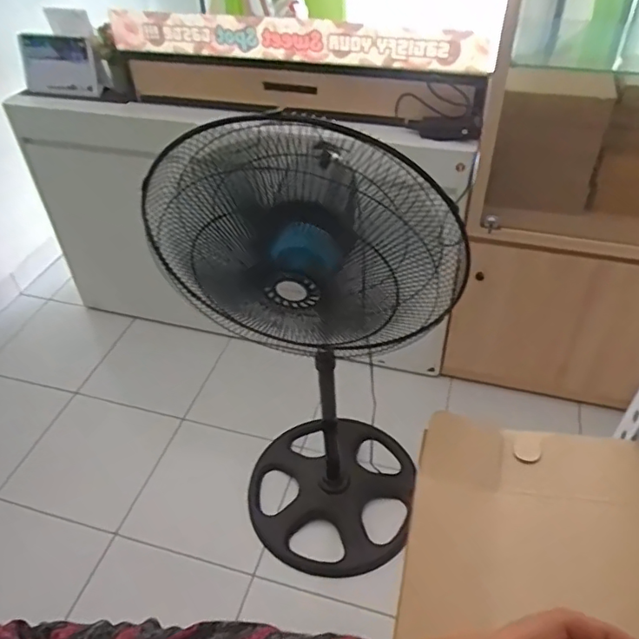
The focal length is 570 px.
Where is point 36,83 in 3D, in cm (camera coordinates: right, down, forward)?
(-86.1, -71.6, 171.6)

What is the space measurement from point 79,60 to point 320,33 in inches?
29.31

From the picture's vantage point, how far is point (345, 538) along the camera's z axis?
1536 mm

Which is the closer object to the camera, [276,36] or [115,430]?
[276,36]

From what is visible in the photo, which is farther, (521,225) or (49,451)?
(49,451)

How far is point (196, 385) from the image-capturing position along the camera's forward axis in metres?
1.956

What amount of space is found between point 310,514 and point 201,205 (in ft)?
3.307

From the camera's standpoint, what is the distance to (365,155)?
1.028 m

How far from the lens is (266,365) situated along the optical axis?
1.964m

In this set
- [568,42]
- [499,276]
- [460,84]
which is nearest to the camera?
[460,84]

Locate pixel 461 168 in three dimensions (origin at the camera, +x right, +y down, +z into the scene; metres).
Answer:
(0.357, -0.378, 1.420)

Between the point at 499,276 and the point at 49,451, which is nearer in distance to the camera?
the point at 499,276

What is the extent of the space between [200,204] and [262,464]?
1024 mm

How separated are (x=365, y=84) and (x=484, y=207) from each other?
0.444 metres

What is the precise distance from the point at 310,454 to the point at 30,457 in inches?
35.00

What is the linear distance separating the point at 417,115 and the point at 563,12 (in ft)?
2.036

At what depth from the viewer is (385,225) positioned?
91.1 centimetres

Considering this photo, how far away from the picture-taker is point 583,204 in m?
1.516

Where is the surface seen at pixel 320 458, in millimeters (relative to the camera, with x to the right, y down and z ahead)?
(4, 403, 1636)

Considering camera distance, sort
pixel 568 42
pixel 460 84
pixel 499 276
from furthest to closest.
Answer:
pixel 568 42
pixel 499 276
pixel 460 84

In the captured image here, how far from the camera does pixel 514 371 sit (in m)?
1.747

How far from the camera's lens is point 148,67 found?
1.546 m

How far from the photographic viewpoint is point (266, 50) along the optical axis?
1.555 m
